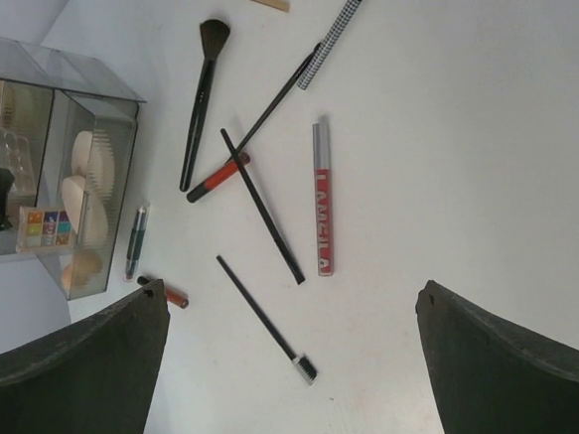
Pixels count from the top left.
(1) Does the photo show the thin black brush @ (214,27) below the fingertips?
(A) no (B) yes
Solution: (A) no
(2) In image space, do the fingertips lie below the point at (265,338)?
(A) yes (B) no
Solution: (B) no
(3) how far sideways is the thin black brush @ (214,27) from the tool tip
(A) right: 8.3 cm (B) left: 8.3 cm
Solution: (B) left: 8.3 cm
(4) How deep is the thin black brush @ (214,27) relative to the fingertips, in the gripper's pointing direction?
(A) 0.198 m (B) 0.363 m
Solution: (B) 0.363 m
